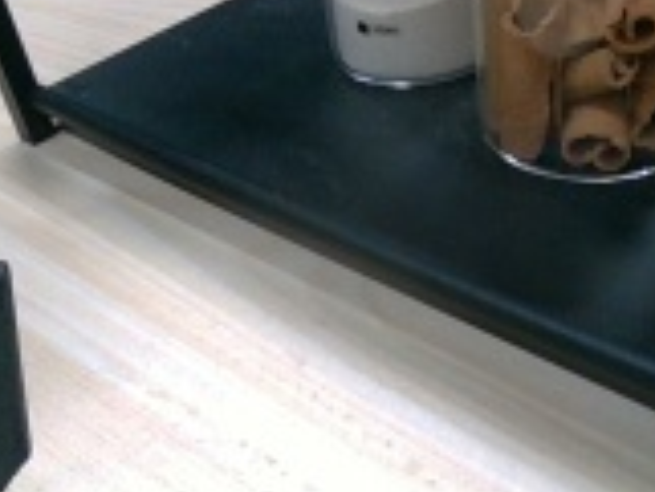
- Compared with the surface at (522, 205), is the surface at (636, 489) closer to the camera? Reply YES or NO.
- YES.
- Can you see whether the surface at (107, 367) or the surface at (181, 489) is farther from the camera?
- The surface at (107, 367).
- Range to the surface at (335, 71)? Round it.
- About 32 centimeters.
